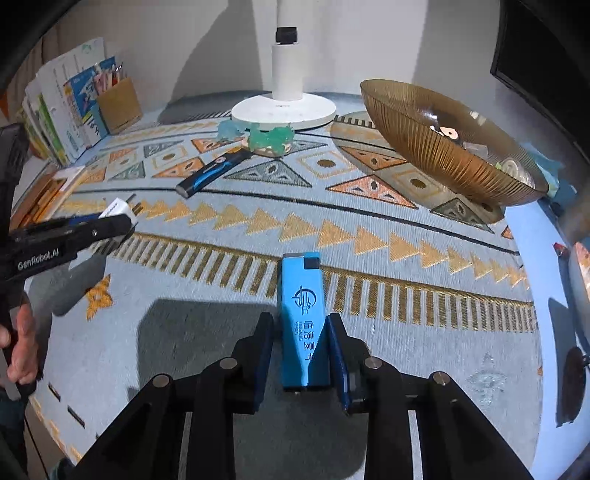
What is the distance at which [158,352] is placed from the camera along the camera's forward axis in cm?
11.5

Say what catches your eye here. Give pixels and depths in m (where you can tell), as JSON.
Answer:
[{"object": "light blue lighter", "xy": [302, 317], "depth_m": 0.118}, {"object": "ribbed amber glass bowl", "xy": [435, 155]}]

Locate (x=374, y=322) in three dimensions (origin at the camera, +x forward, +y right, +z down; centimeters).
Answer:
(12.8, 4.6, 3.7)

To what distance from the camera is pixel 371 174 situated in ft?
0.685

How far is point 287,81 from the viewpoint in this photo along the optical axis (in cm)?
26.5

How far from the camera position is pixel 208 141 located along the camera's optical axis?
252mm

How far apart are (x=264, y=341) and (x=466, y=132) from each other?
416 mm

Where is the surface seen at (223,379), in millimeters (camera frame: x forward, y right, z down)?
(70, -26, 42)

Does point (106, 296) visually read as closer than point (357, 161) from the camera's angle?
Yes

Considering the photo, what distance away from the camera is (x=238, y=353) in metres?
0.088

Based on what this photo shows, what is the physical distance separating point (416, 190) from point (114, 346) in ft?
0.965

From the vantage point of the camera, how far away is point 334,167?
0.213m

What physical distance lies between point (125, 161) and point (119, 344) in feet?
0.929

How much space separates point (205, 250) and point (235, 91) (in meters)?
0.392

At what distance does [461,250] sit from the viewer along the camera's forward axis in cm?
15.8

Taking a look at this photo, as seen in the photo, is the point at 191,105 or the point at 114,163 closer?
the point at 114,163

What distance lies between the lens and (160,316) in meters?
0.127

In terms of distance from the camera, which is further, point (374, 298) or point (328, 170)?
point (328, 170)
